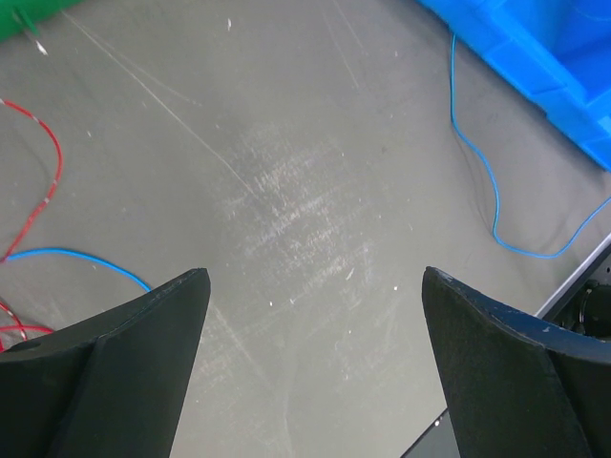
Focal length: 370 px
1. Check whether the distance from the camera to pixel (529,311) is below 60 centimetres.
Yep.
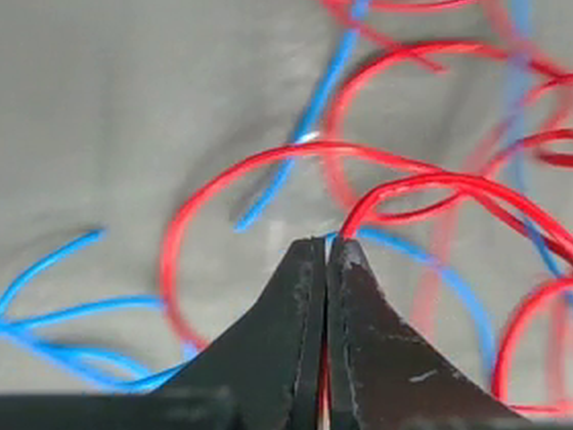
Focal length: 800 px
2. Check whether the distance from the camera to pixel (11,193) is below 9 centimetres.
Nope.
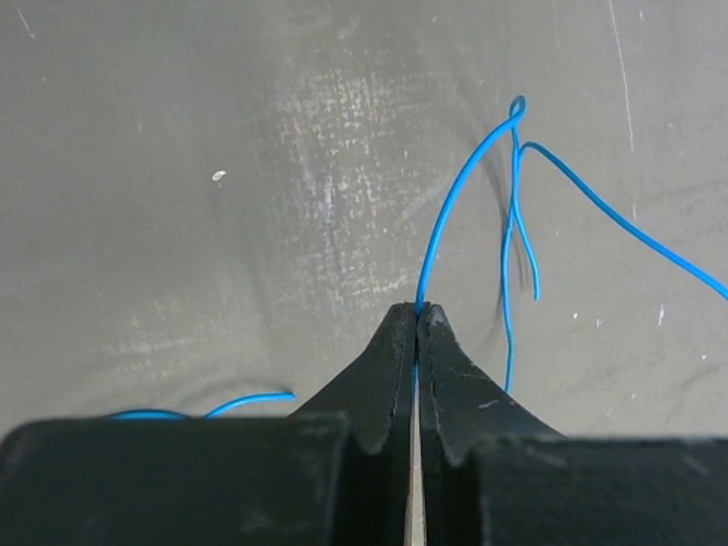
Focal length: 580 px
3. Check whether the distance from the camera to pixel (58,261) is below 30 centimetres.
Yep.
